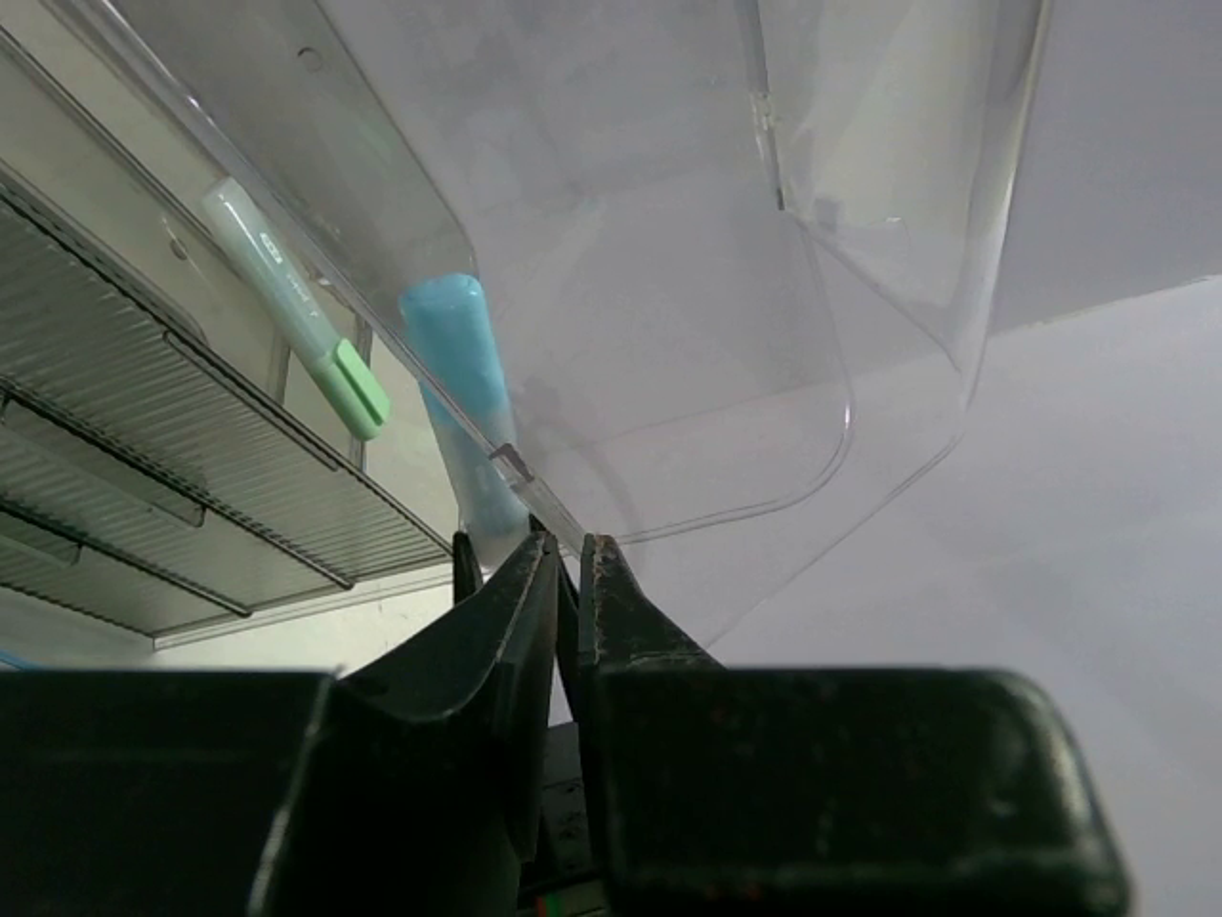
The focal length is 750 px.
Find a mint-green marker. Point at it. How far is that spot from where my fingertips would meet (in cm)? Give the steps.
Where the fingertips would meet: pixel (569, 550), depth ≈ 14.9 cm
Mint-green marker: pixel (296, 306), depth ≈ 30.1 cm
Forward = object depth − fingertip depth = 30.1 − 14.9 = 15.2 cm
Right of the fingertips ≈ -11.5 cm
Down from the fingertips ≈ -8.1 cm
Straight-line distance = √(forward² + right² + down²) = √(15.2² + (-11.5)² + (-8.1)²) = 20.7 cm
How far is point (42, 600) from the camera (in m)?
0.29
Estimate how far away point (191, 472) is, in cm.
23.3
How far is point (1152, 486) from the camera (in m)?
0.71
